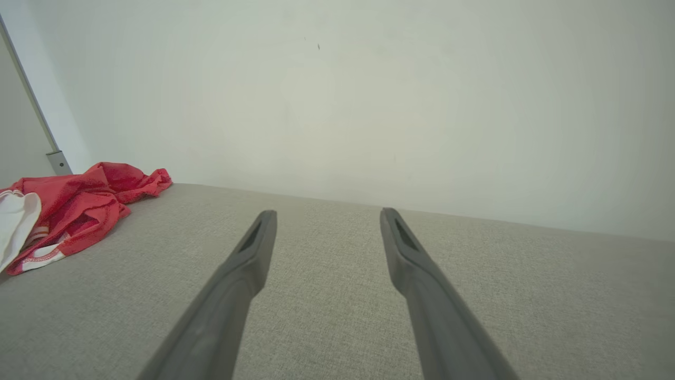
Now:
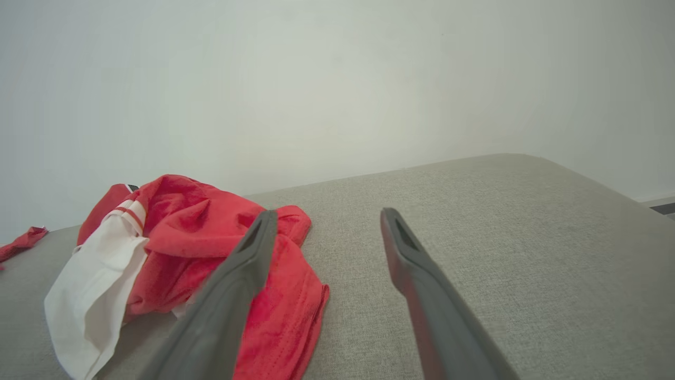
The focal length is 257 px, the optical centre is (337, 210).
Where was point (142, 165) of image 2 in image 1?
[270, 142]
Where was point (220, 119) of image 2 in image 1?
[363, 113]
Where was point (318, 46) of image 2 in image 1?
[513, 50]
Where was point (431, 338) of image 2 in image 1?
on the gripper
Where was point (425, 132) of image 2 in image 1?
[618, 187]
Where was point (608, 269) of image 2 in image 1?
out of view
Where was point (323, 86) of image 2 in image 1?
[500, 99]
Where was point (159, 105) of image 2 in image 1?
[306, 86]
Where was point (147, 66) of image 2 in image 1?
[307, 43]
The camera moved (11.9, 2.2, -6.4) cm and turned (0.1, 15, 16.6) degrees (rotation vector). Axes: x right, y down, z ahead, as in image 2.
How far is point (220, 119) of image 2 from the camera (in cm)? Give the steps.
Same point in image 1: (363, 113)
Lens distortion: small
Corrected for the turn = (363, 113) rotated by (-0.1, -15, -16.6) degrees = (267, 118)
Disparity in x = 267 - 220 = 47 px
Pixels from centre = 267 - 337 = -70 px
Depth = (focal length * move right - pixels from centre * move ahead) / disparity = (257 * 11.9 - (-70) * (-6.4)) / 47 = (3058.3 - 448) / 47 = 2610.3 / 47 = 55.5 cm
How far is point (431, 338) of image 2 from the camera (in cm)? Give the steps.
Same point in image 1: it moves with the camera, so can't triangulate
Depth ≈ 6.3 cm
